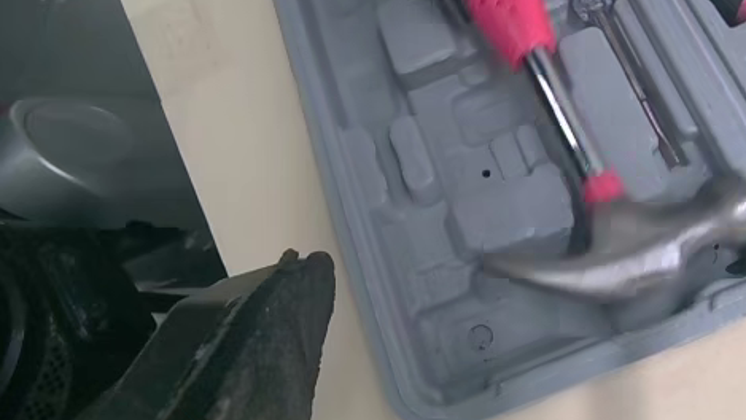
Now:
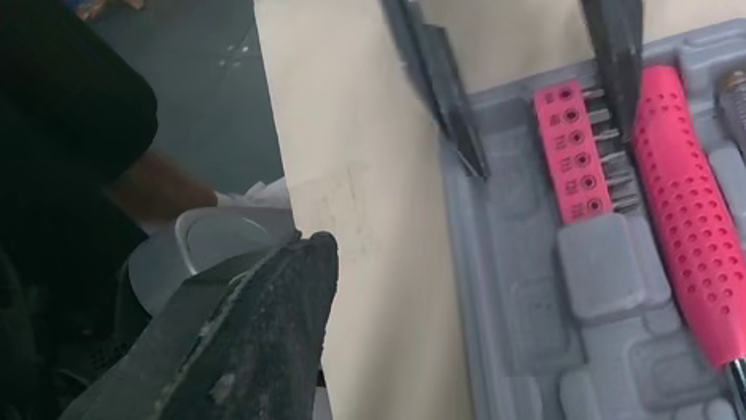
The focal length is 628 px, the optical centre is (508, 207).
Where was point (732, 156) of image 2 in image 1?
out of view
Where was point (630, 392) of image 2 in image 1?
[453, 132]
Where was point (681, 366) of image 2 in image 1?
[493, 106]
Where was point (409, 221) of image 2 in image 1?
[248, 43]
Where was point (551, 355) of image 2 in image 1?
[384, 117]
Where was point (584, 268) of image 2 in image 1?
[402, 34]
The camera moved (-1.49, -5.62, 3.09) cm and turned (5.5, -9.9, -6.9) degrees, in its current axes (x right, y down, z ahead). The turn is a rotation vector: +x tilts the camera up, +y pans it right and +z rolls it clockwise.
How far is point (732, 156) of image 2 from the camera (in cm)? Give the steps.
Match in image 1: out of view, so can't triangulate
Depth ≈ 19.7 cm
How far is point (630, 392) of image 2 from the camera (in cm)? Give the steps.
Match in image 1: (453, 132)
Lens distortion: small
Without the rotation = (453, 132) rotated by (-5.5, 9.9, 6.9) degrees = (567, 193)
Disparity in y = 193 - 392 = -199 px
Pixels from centre = 193 - 207 = -14 px
Depth = (focal length × move down - pixels from centre × move ahead) / disparity = (628 × (-5.62) - (-14) × 3.09) / (-199) = (-3529.36 - (-43.26)) / (-199) = -3486.1 / (-199) = 17.5 cm
